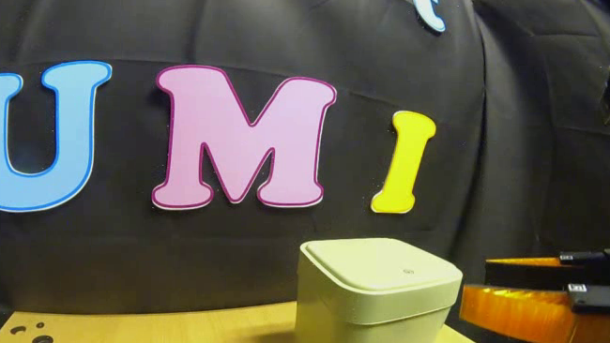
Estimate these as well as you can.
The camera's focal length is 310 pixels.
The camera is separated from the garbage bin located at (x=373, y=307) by 0.29 m.
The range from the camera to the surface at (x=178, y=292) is 0.57 m.
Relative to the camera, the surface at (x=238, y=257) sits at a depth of 0.60 m.
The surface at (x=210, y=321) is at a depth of 0.59 m.
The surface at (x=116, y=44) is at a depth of 0.41 m.
